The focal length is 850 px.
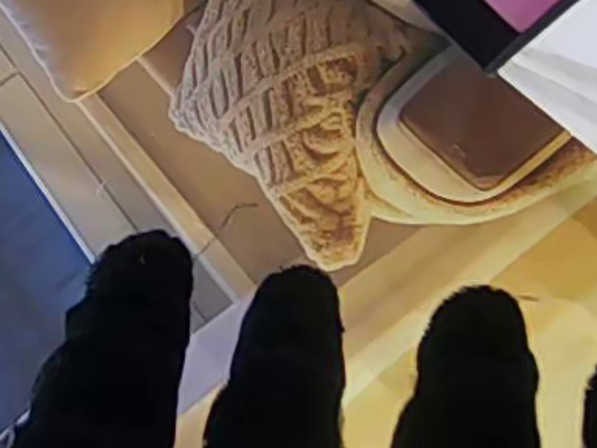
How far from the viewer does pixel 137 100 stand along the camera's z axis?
0.644m

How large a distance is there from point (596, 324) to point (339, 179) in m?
0.177

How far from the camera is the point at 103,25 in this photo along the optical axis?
67.6 centimetres

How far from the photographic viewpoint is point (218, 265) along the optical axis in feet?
1.897

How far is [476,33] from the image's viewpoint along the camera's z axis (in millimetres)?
239

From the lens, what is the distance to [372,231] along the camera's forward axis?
0.567m

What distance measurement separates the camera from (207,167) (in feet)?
2.009

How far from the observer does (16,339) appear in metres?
0.600

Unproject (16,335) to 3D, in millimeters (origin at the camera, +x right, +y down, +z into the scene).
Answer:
(-203, 79, 601)

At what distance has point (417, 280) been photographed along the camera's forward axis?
21.40 inches

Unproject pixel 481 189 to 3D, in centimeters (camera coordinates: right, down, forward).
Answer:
(11.4, -2.5, 56.5)

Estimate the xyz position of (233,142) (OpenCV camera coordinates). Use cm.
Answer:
(-4.8, -6.0, 60.6)

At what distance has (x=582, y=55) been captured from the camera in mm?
378
